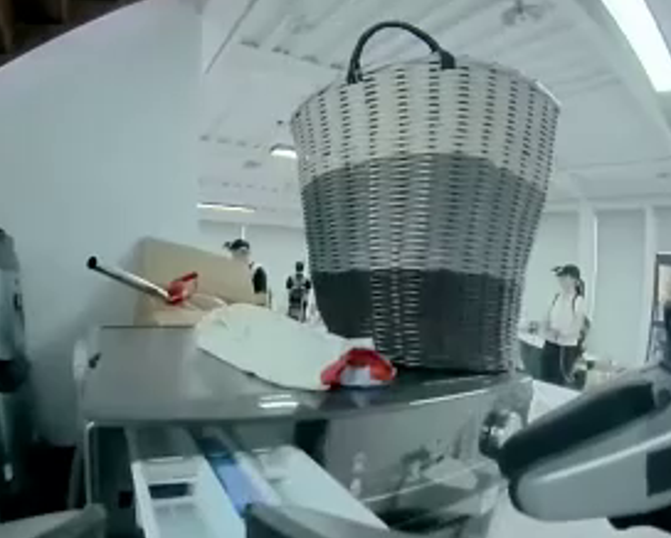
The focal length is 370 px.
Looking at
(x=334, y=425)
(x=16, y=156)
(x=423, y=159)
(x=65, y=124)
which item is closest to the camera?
(x=334, y=425)

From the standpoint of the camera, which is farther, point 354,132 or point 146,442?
point 354,132

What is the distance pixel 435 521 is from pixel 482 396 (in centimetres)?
15.4

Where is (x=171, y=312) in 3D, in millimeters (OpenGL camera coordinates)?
(-440, -115, -948)

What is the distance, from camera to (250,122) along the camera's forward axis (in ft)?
11.749

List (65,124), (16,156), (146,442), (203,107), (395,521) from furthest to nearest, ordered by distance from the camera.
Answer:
(203,107) > (65,124) > (16,156) > (395,521) > (146,442)

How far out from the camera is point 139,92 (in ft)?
4.814

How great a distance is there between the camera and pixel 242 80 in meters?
2.714

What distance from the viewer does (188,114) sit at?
164.3 cm

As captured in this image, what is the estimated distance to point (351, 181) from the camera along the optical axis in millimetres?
566

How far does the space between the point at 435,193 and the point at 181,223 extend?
1395 mm

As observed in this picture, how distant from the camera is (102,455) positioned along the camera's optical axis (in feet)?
0.706

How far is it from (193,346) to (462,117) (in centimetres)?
49.7

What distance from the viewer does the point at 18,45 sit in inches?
42.48

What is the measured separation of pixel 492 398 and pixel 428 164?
30.3 cm

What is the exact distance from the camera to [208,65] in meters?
2.266

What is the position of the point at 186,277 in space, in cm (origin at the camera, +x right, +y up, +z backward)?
(-47.9, -2.1, -115.9)

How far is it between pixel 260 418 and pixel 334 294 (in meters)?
0.335

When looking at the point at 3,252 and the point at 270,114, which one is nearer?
the point at 3,252

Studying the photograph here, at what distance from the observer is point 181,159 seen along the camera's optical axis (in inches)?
64.00

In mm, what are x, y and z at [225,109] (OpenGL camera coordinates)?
(-904, 1487, -3258)

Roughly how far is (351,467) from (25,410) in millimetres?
1181

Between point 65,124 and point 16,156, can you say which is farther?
point 65,124
